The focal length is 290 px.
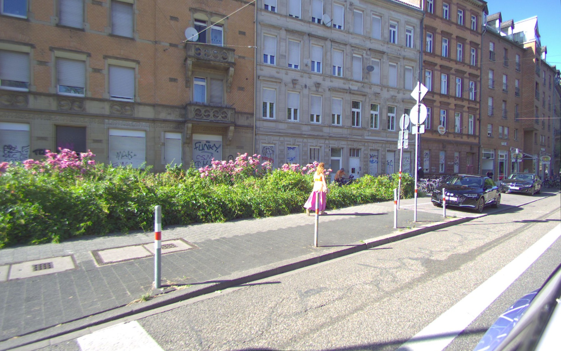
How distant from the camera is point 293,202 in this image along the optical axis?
9772 mm

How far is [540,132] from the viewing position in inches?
1449

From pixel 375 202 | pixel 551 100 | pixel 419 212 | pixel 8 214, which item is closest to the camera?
pixel 8 214

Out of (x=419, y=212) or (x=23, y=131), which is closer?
(x=419, y=212)

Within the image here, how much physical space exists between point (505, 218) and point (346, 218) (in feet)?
19.5

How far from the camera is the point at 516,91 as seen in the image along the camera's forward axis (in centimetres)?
3250

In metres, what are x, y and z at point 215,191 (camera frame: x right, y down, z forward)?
(-1.92, 0.59, 9.15)

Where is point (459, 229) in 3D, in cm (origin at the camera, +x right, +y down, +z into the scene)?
(502, 151, 799)

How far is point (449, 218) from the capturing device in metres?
9.13

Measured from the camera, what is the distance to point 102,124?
15444 mm

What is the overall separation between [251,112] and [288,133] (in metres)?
2.93

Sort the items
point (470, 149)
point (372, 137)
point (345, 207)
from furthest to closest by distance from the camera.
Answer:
point (470, 149) → point (372, 137) → point (345, 207)

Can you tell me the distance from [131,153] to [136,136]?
96 cm

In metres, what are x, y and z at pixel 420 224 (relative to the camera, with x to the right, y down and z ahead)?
(3.90, 1.38, 7.90)

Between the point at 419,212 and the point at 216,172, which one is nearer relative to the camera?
the point at 419,212

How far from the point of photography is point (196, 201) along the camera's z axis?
25.7 ft

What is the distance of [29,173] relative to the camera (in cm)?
706

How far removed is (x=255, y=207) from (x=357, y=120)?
1621 cm

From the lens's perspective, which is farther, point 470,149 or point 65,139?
point 470,149

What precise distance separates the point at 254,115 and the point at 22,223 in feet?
47.1

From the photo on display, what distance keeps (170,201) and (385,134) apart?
20087 mm

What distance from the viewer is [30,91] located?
14.2 metres

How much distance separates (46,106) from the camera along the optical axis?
14.5m
